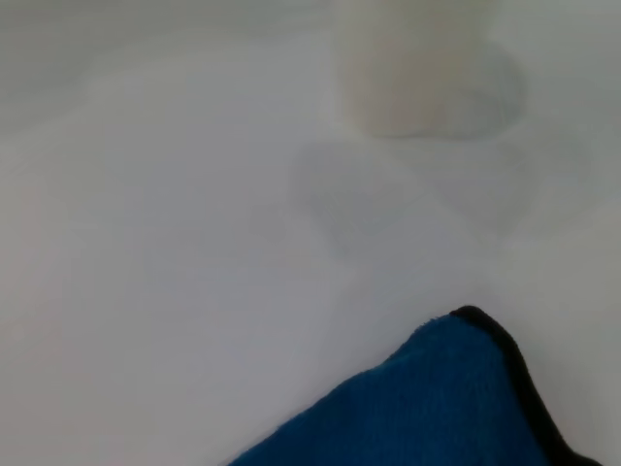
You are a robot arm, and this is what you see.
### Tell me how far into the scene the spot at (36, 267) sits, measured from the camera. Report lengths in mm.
228 millimetres

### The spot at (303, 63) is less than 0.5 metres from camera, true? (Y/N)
Y

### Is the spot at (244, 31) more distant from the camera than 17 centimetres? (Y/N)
Y

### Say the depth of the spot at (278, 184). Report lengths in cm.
25.1 centimetres

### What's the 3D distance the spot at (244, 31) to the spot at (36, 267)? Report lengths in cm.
15.3 centimetres

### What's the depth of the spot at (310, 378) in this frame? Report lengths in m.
0.209 metres

